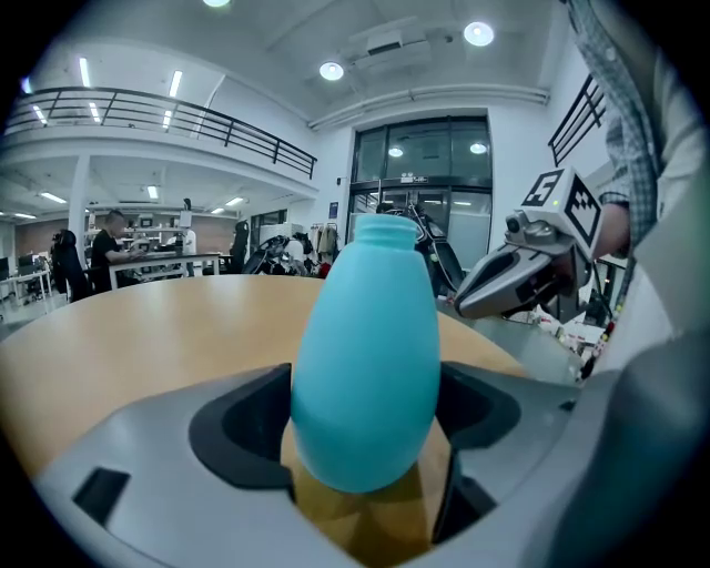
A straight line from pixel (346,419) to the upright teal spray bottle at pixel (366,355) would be 1.3 inches long.
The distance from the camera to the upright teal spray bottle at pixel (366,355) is 2.6 inches.
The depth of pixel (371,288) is 2.8 inches.
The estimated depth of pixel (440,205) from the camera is 123.0 inches.
